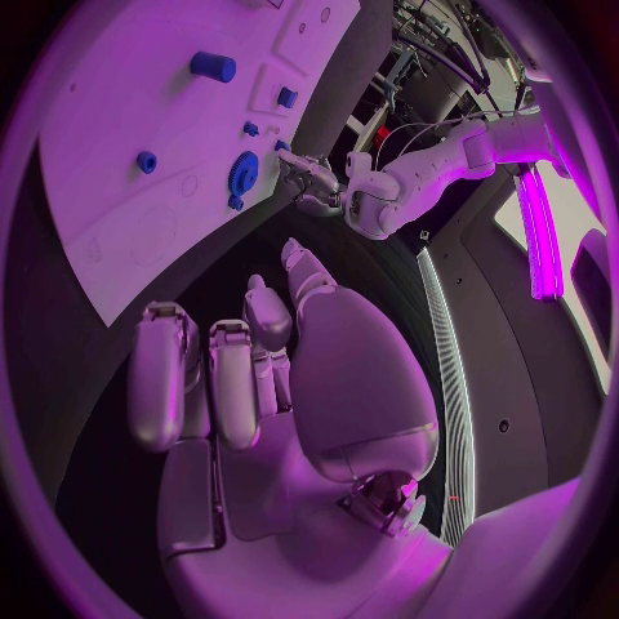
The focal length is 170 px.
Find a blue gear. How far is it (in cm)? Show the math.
Position in the image: (244, 174)
Edges: (235, 195), (253, 152)
Size in the image = sqrt((253 - 235)^2 + (195 - 152)^2) = 47 px
True size ≈ 6.0 cm
Depth = focal length * true size / size in the image = 170 * 6.0 / 47 = 21.7 cm
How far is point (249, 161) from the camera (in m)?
0.216
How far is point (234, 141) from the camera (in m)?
0.174
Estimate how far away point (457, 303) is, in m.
1.511
